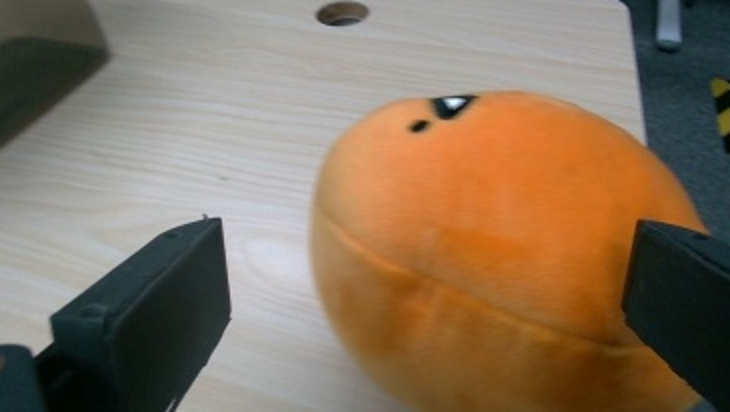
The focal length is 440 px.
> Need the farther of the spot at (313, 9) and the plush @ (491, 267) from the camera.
The spot at (313, 9)
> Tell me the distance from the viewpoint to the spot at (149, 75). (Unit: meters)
About 0.359 m
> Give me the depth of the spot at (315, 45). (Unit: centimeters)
About 37.1 cm
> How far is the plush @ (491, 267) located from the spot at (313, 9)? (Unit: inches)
About 15.2 in
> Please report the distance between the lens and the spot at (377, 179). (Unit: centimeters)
About 12.2 cm
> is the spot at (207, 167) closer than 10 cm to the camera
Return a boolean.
False
